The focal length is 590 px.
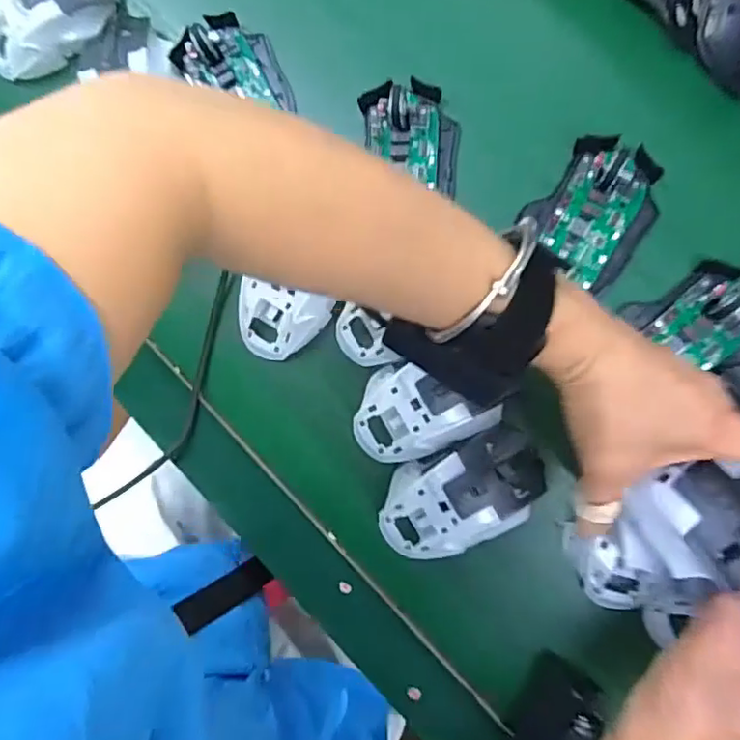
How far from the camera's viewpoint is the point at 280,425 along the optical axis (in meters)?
0.441

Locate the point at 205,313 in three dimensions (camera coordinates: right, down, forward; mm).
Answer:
(-122, -42, 439)

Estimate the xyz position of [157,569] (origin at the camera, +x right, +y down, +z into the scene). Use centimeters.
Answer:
(-15.3, 14.4, 42.7)

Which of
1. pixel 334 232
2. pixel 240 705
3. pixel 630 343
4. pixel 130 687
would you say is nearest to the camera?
pixel 130 687

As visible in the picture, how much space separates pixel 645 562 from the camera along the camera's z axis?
0.329 metres

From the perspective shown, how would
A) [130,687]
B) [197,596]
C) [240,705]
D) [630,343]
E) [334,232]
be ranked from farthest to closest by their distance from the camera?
[197,596], [240,705], [630,343], [334,232], [130,687]

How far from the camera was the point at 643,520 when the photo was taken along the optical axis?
313mm

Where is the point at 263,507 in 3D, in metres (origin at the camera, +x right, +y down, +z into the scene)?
(-0.080, 0.103, 0.443)

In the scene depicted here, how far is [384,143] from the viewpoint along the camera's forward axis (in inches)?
16.03

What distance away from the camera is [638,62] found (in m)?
0.383

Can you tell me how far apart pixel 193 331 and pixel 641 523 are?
1.059ft

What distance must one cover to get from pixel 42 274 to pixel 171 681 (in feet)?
0.351

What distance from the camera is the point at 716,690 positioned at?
304mm

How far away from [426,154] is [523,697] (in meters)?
0.372

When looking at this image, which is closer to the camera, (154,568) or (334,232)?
(334,232)

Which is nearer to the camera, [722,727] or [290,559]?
[722,727]

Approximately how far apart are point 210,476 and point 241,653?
12.5cm

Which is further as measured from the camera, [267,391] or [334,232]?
[267,391]

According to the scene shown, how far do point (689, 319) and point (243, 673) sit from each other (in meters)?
0.371

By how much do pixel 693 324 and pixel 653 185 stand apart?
0.093 m

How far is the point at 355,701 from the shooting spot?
1.515ft

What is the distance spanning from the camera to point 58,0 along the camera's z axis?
43.8cm

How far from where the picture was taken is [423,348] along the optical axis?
31.0cm
